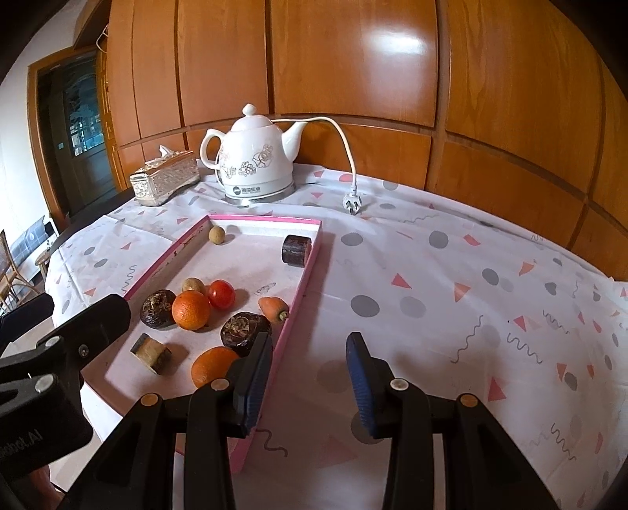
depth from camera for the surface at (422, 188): 438 mm
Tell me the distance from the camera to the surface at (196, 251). 320 mm
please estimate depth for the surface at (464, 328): 216 mm
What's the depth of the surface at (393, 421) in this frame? 64 mm
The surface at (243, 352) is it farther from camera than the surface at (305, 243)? Nope
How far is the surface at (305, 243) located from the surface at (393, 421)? 221 mm
